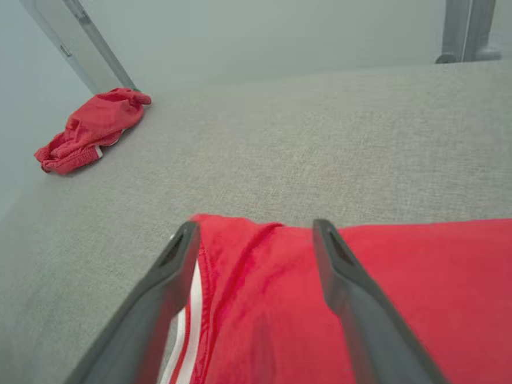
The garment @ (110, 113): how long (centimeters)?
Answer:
approx. 19.0 cm
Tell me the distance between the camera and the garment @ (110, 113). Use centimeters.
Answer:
approx. 43.2 cm
